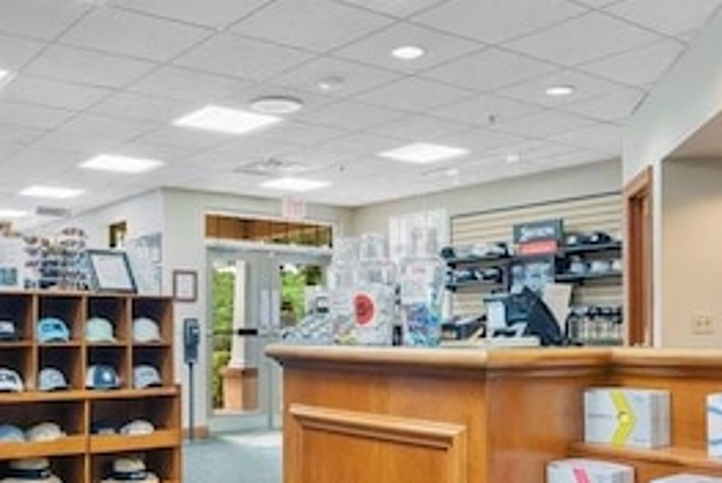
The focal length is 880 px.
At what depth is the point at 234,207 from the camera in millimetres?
11003

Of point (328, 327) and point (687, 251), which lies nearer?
point (328, 327)

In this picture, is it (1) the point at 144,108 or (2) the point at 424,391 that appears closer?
(2) the point at 424,391

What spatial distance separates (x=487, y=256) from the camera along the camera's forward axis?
32.9ft

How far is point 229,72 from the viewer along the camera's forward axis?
5.82m

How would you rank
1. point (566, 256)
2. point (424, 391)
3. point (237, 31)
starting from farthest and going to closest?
point (566, 256) > point (237, 31) > point (424, 391)

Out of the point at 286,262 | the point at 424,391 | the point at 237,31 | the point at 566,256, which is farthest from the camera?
the point at 286,262

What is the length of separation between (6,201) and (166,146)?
4.35 meters

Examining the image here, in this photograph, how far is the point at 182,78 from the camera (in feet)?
19.4

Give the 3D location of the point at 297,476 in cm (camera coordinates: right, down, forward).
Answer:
(-23, 85, 310)

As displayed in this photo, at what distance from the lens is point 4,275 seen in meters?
5.45

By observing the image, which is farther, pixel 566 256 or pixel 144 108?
pixel 566 256

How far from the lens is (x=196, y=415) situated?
10.1 m

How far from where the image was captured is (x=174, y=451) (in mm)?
5825

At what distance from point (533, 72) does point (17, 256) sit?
357 cm

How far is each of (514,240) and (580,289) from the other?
92 centimetres

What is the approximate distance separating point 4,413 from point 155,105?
2.50 metres

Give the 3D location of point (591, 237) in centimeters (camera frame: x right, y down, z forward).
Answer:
(232, -2, 901)

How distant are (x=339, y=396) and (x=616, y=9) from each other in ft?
9.53

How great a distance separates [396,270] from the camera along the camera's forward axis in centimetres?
309

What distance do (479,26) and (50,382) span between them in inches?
134

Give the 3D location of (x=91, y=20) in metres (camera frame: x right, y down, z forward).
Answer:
(-1.47, -1.19, 4.80)

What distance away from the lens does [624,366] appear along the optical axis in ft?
8.69
